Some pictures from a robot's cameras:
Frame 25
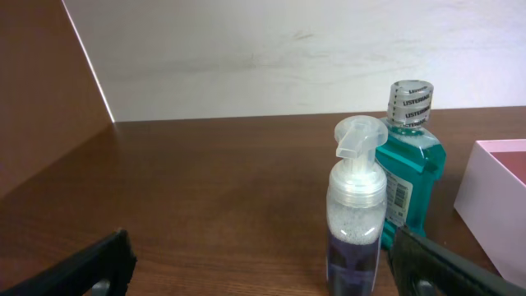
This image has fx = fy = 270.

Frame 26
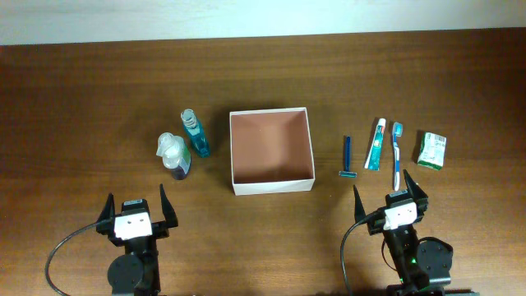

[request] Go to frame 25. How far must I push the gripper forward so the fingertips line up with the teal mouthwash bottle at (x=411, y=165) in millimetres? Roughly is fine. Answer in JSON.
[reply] {"answer_mm": 129}
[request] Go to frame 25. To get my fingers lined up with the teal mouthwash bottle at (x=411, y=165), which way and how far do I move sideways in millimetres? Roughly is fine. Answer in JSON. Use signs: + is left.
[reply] {"left_mm": -128}
